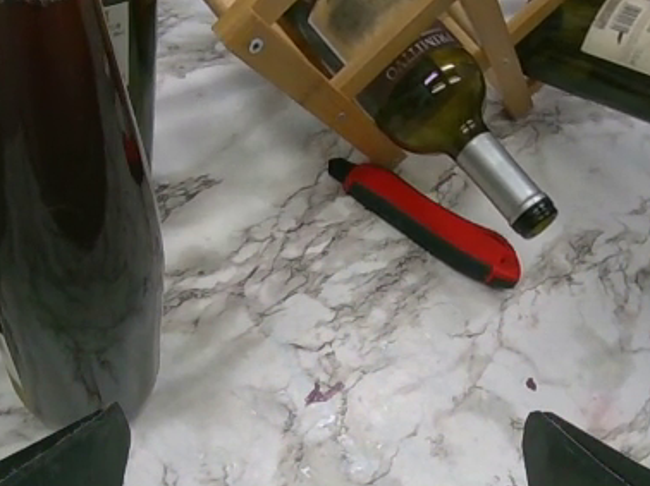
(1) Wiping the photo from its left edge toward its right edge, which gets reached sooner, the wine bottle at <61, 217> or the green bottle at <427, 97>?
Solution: the wine bottle
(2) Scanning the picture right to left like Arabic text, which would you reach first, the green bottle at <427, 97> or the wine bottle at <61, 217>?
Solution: the green bottle
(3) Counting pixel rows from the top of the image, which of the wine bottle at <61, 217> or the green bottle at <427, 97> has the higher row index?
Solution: the wine bottle
